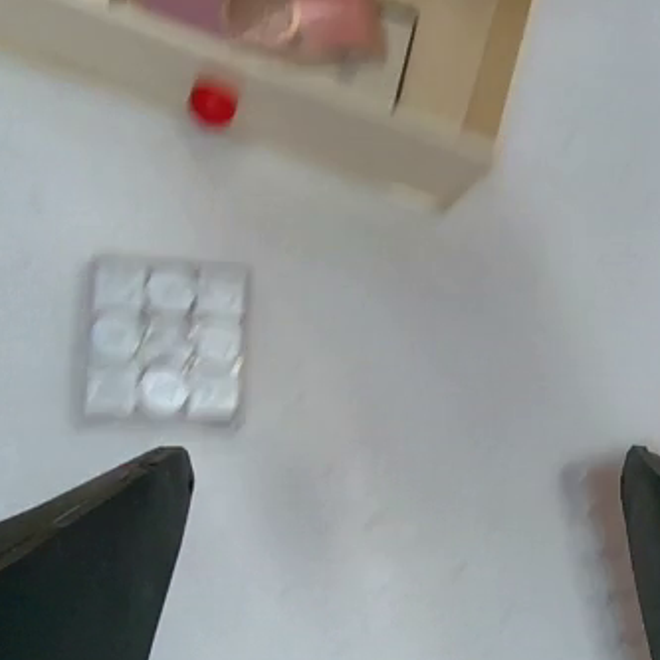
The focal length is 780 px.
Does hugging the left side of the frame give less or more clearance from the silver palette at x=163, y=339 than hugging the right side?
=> less
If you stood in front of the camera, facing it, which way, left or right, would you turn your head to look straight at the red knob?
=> right
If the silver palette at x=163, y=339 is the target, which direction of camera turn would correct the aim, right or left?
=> left
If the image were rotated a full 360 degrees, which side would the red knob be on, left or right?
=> left
